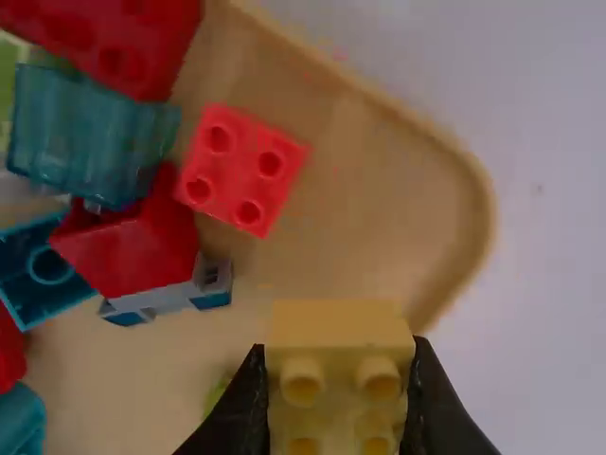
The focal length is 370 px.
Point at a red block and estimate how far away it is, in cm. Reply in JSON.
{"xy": [242, 165], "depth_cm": 11.0}
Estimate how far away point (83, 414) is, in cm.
17.3
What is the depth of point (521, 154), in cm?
12.3
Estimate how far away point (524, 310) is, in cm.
14.1
